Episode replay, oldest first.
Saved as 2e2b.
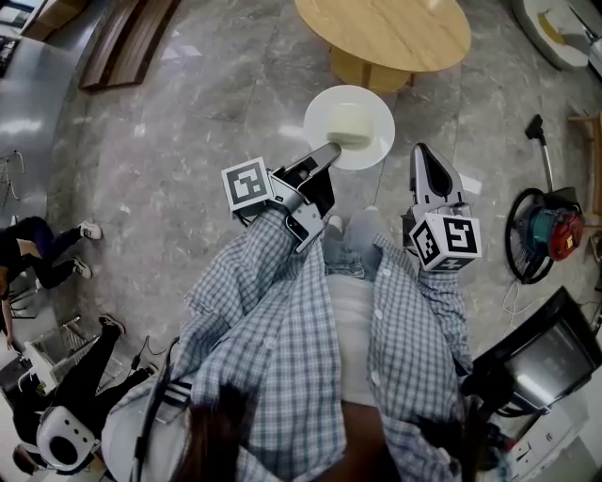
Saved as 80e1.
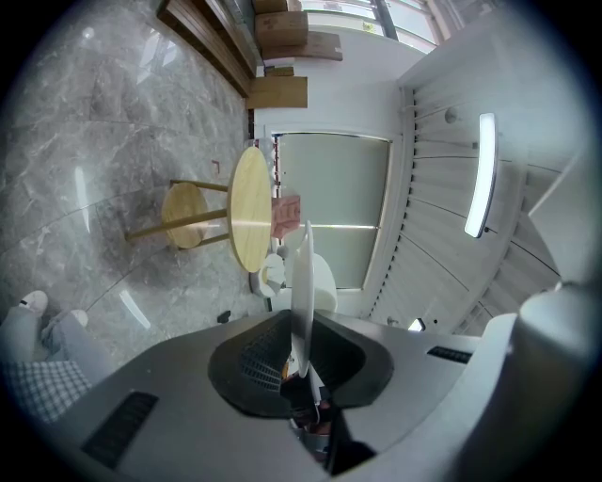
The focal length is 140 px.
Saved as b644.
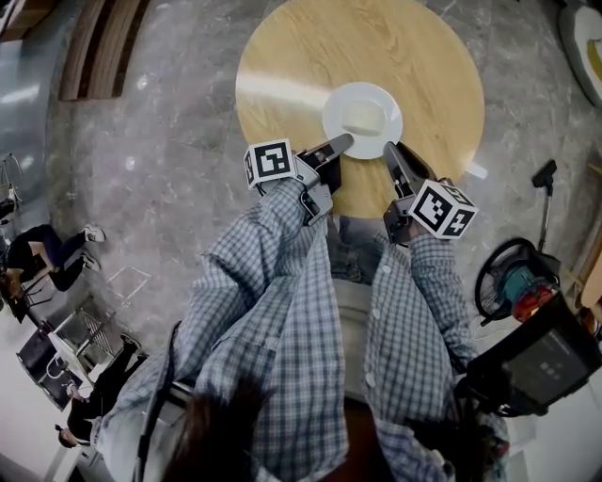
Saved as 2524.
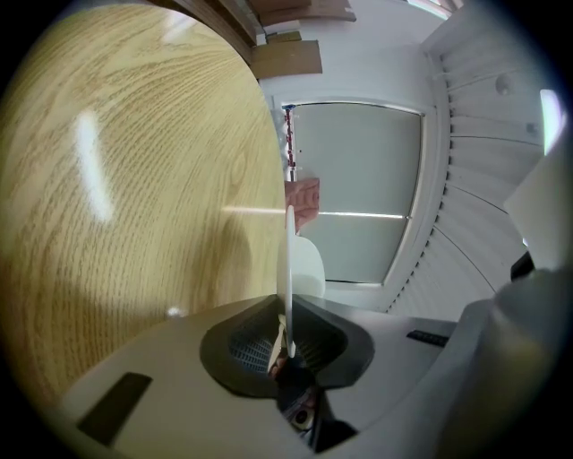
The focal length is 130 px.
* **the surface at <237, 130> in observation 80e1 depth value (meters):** 1.56
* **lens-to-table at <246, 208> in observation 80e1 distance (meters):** 0.50
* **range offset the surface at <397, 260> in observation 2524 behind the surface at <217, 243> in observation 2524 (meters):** 2.01
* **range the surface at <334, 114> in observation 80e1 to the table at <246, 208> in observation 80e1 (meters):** 2.41
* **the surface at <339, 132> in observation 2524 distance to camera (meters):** 1.56
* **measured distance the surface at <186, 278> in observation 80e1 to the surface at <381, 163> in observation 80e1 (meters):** 3.22
